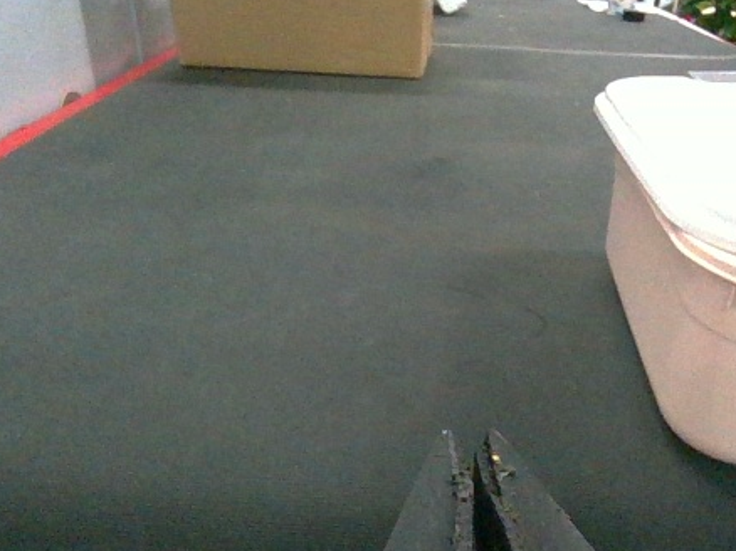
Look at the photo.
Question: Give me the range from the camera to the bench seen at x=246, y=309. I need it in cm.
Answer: Approximately 55.0 cm.

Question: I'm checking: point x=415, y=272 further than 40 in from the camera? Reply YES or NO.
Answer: NO.

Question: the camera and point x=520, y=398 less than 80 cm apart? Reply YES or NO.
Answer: YES.

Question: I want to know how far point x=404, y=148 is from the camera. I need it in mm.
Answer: Approximately 911 mm.

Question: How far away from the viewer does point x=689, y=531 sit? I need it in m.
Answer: Approximately 0.361 m.

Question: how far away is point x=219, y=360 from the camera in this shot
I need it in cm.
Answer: Approximately 49.1 cm.

